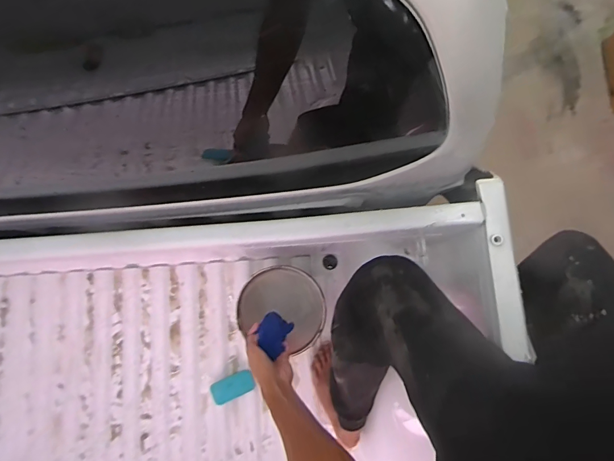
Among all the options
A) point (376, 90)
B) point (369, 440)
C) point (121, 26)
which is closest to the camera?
point (376, 90)

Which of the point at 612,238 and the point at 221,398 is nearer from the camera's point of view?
the point at 221,398

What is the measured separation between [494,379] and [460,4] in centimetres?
46.0

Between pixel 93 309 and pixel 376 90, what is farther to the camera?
pixel 93 309

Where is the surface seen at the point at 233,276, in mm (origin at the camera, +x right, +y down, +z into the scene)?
(-201, 127, 1106)

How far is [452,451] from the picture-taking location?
1.629ft

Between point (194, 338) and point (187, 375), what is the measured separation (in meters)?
0.095

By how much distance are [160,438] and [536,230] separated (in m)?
1.987

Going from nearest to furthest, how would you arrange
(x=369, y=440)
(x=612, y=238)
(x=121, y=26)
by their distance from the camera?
(x=369, y=440) < (x=121, y=26) < (x=612, y=238)

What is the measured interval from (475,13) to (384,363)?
1.666 feet

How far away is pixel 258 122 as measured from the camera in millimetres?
879

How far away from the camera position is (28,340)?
3.577 ft

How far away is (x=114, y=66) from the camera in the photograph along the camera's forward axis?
1444 millimetres

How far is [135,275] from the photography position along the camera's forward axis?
1120mm

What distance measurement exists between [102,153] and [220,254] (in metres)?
0.523

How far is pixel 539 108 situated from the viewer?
2228 millimetres

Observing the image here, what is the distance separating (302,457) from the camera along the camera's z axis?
568mm

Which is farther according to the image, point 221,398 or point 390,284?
point 221,398

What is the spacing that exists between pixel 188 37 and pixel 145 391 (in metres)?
1.267

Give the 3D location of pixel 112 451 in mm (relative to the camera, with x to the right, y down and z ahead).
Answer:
(-496, 563, 1034)

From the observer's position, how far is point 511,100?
220.5cm

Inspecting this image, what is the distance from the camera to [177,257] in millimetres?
1137

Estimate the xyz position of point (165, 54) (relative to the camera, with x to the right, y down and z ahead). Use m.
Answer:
(-0.538, -0.668, 1.542)
